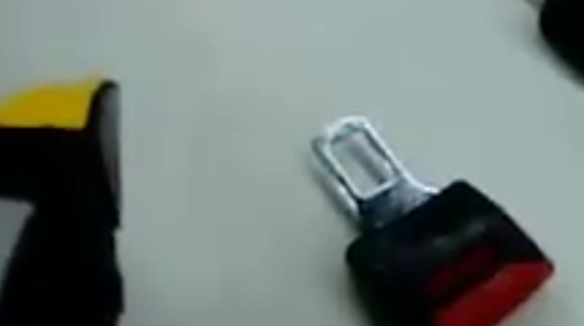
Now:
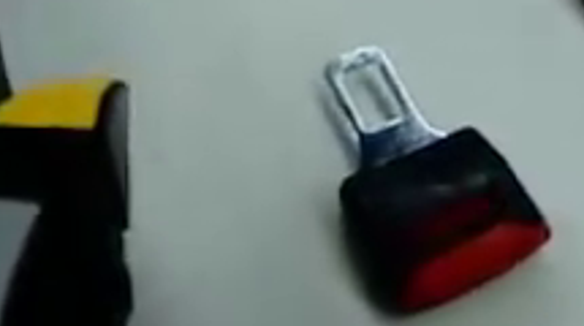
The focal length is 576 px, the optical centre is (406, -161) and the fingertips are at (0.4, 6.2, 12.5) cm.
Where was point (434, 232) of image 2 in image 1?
[443, 281]
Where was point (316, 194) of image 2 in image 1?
[321, 260]
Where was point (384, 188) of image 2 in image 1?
[389, 248]
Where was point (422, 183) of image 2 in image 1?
[423, 238]
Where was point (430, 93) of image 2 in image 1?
[414, 153]
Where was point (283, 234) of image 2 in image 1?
[297, 303]
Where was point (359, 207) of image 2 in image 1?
[369, 269]
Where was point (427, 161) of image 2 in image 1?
[425, 218]
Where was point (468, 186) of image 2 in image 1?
[468, 235]
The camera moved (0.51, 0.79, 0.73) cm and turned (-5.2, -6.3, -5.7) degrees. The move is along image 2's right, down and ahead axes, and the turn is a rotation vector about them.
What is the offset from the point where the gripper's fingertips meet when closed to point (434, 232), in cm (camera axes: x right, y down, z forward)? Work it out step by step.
Match in image 1: (443, 281)
Lens distortion: too large to triangulate
Depth by eye ≈ 12.3 cm
Right of the camera ≈ 0.7 cm
Down from the camera ≈ 10.1 cm
From the fingertips = (right, down, depth) − fingertips = (0.7, 10.1, 12.3) − (0.4, 6.2, 12.5) = (0.3, 3.9, -0.2) cm
Between the fingers? no
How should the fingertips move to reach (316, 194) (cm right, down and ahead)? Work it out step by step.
Match in image 1: (321, 260)
Lens distortion: too large to triangulate
Depth by eye ≈ 15.2 cm
Right of the camera ≈ -2.8 cm
Down from the camera ≈ 11.0 cm
From the fingertips = (right, down, depth) − fingertips = (-2.8, 11.0, 15.2) − (0.4, 6.2, 12.5) = (-3.2, 4.8, 2.7) cm
Between the fingers? no
